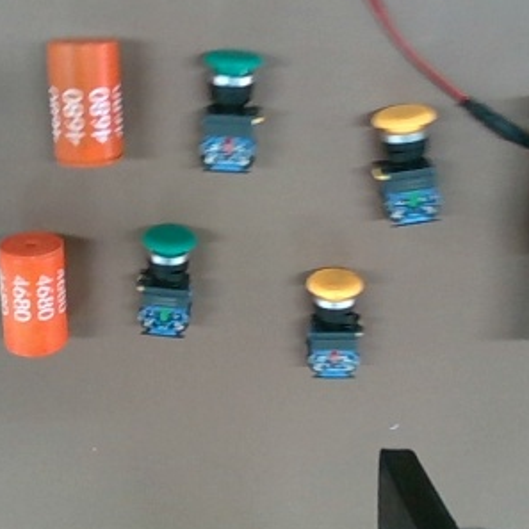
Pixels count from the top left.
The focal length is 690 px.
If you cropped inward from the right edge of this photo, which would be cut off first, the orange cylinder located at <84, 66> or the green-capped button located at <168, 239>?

the green-capped button

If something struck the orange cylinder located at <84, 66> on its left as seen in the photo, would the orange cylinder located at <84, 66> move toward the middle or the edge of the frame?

the middle

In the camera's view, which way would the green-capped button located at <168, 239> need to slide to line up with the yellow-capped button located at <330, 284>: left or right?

right

